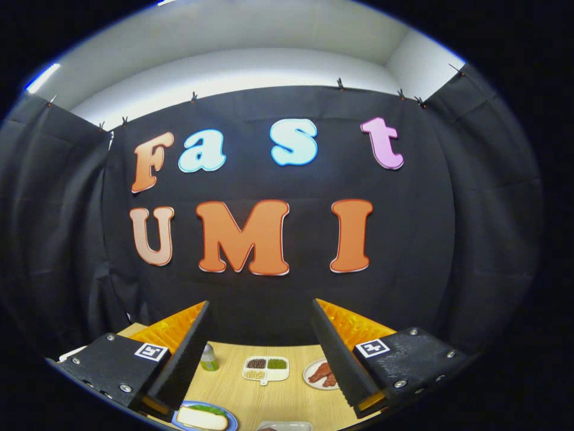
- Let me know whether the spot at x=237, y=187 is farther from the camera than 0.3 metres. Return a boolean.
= True
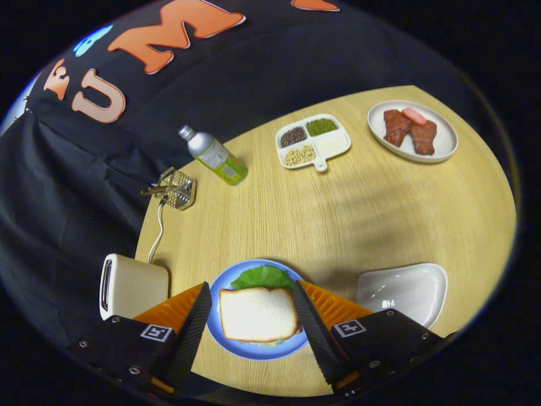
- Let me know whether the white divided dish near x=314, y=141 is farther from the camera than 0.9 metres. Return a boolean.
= False
